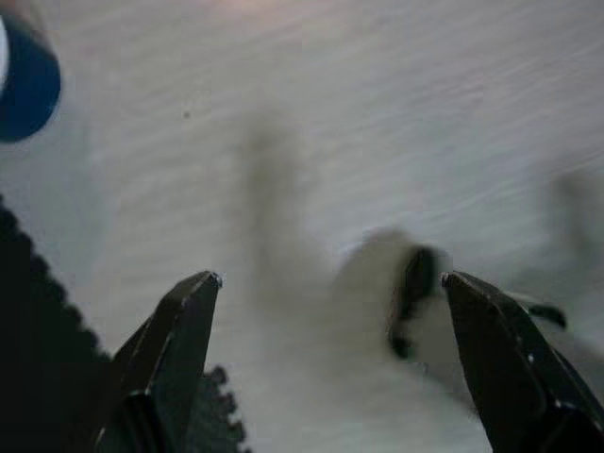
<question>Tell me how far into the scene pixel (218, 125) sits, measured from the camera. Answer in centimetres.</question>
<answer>60.7</answer>
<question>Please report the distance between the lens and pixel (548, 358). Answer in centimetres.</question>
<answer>7.4</answer>
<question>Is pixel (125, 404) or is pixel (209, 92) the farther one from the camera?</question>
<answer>pixel (209, 92)</answer>
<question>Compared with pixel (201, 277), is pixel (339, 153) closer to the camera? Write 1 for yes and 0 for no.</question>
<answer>0</answer>
